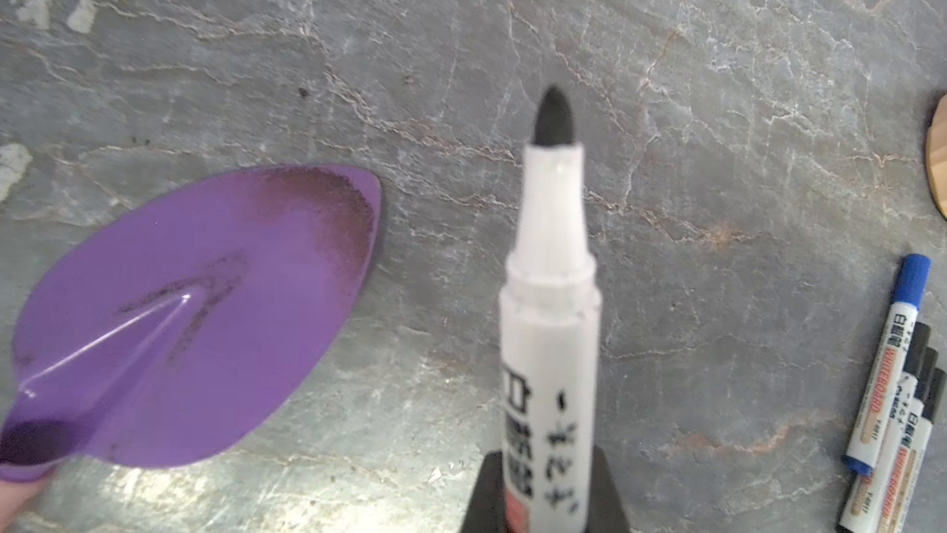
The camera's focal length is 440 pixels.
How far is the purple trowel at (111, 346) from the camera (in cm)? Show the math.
True size ≈ 6.8 cm
Edges: (61, 258), (179, 464)
Size in pixels = √((179 − 61)² + (464 − 258)²) = 237 px
Distance = focal length × true size ÷ size in pixels = 440 × 6.8 ÷ 237 = 12.6 cm
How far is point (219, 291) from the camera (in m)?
0.128
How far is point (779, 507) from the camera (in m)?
0.243
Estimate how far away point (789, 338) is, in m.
0.249
